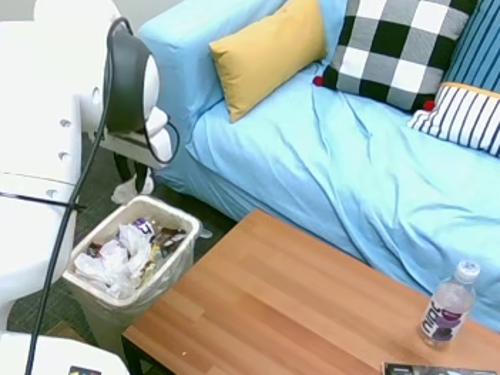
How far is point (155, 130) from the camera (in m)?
1.063
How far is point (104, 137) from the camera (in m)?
1.159
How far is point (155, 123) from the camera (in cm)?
106.4
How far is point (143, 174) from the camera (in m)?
1.186
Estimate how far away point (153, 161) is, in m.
1.111
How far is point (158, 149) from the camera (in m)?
1.080
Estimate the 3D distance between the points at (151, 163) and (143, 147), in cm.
3.6
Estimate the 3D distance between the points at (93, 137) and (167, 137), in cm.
18.8
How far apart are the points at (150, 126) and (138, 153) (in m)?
0.083
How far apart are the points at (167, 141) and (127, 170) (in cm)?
14.9
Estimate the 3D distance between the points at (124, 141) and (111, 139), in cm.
3.7
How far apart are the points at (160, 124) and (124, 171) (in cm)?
17.5
